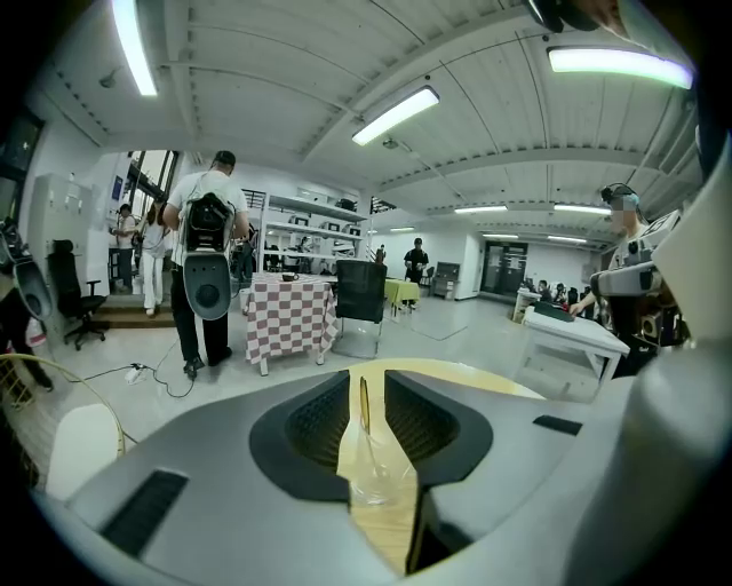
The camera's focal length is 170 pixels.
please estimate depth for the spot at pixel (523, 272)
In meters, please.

In this image, the depth of the spot at pixel (523, 272) is roughly 5.278 m.

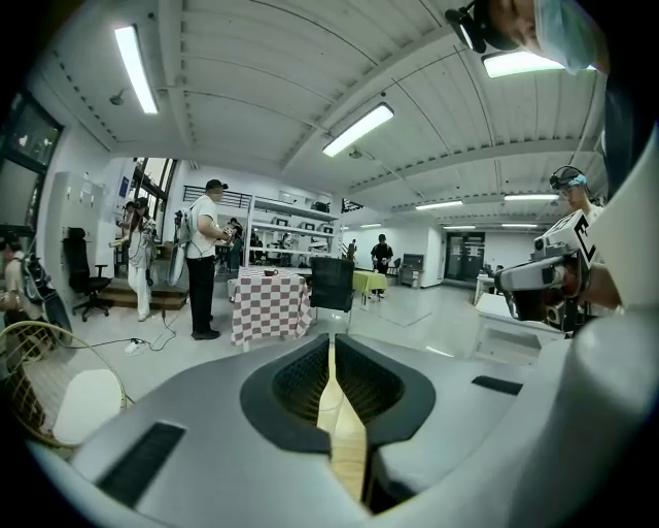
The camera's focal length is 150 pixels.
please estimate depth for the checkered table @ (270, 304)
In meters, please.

In this image, the depth of the checkered table @ (270, 304) is roughly 1.347 m.

